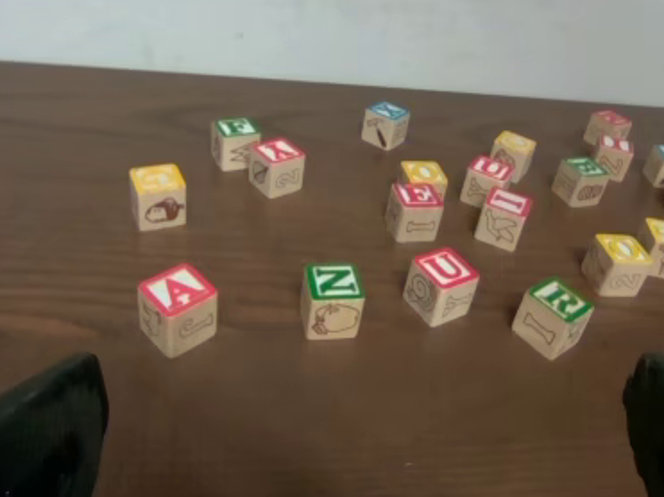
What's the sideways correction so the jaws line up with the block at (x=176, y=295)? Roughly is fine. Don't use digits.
Nine centimetres left

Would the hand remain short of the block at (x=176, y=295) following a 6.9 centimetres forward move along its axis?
Yes

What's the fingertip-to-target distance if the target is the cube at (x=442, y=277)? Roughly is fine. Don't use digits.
Twenty-four centimetres

